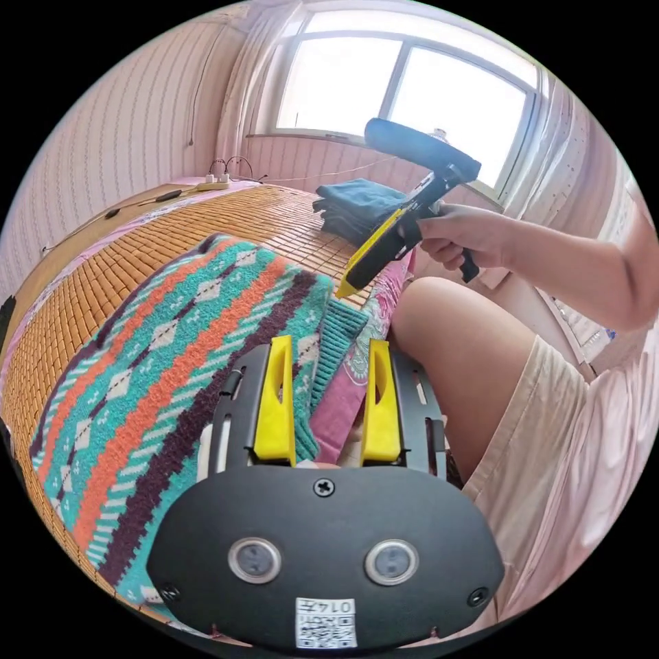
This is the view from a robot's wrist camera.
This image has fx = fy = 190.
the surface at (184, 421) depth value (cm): 15.5
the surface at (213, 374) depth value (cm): 19.7
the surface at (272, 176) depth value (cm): 141.1
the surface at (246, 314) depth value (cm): 25.8
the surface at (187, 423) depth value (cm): 15.4
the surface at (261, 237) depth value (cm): 47.0
